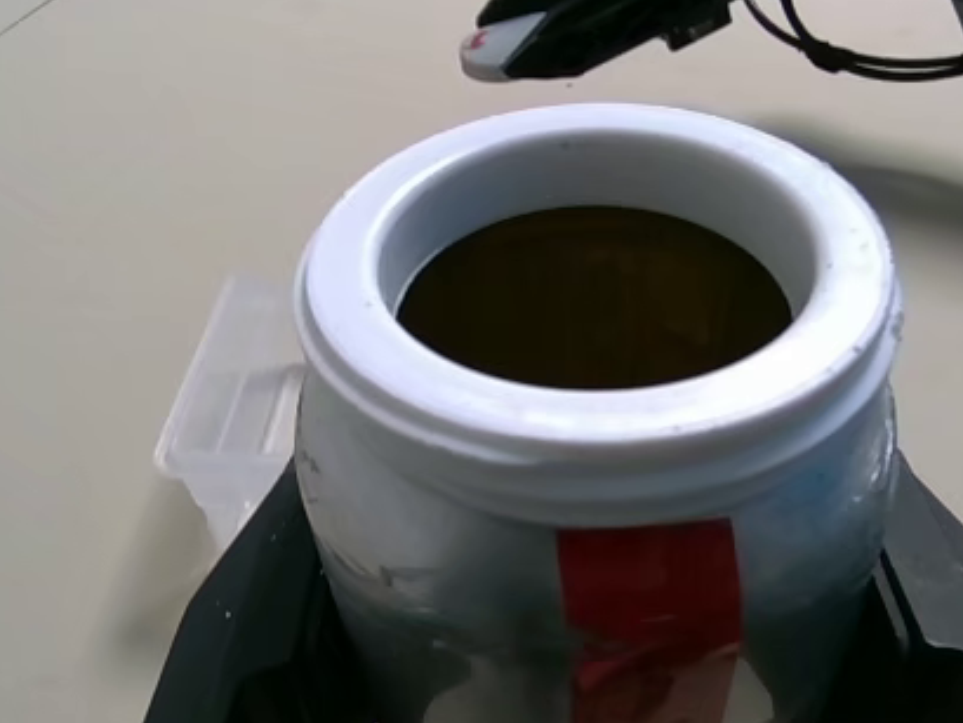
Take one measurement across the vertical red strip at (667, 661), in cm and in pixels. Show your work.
Physical span ≈ 1.3 cm
Edges: (577, 668), (735, 657)
Apparent span = √((735 − 577)² + (668 − 657)²) = 158 px
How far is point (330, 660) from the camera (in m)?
0.085
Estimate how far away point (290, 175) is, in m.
0.417
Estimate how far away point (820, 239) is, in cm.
7.8
